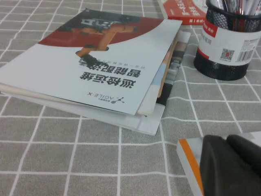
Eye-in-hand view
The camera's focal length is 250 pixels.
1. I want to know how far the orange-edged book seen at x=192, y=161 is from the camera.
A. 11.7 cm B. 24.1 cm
B.
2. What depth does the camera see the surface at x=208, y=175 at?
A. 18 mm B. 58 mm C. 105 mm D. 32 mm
C.
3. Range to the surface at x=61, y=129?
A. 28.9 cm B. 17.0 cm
A.
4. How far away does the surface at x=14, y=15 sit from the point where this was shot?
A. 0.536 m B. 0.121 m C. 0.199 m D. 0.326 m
A.
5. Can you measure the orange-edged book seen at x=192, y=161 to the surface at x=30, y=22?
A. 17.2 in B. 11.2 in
A.
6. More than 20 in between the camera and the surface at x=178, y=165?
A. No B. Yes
A.
